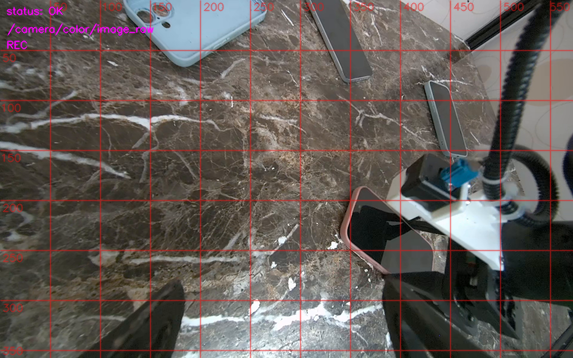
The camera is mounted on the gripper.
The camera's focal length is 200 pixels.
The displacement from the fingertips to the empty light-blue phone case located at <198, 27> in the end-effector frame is 9 cm to the left, 13 cm up and 20 cm forward.
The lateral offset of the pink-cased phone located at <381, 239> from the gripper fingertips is 12 cm to the right.
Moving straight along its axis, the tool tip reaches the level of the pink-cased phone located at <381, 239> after 13 cm.
